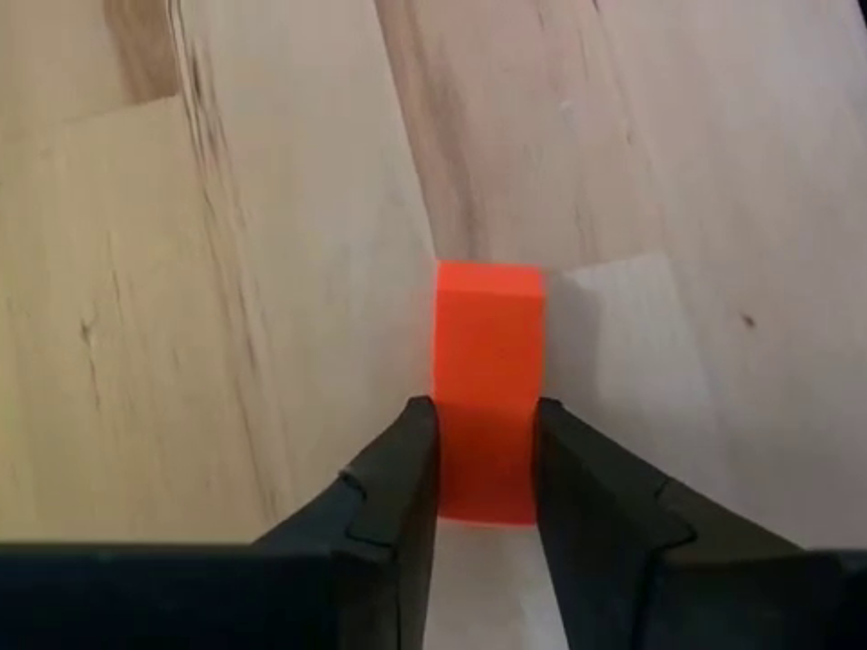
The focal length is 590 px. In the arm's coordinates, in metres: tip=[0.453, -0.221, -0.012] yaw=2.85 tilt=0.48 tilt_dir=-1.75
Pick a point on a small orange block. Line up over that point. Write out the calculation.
Small orange block: pixel (488, 352)
Going straight down, the gripper lands at: (495, 432)
Error right in the picture: about -0.001 m
Error up in the picture: about 0.013 m
Picture right, in the arm's axes = (cos(yaw), sin(yaw)) = (cos(2.85), sin(2.85)) = (-0.958, 0.287)
Picture up, in the arm's axes = (-sin(yaw), cos(yaw)) = (-0.287, -0.958)
Move = error right * picture right + error up * picture up = -0.001 * (-0.958, 0.287) + 0.013 * (-0.287, -0.958) = (-0.003, -0.013) m
Target = tip + move = (0.453, -0.221) + (-0.003, -0.013) = (0.450, -0.234) m
Length of the move = sqrt((-0.003)^2 + (-0.013)^2) = 0.013 m
Already lined up (within 0.02 m)? 0.013 < 0.02, so yes
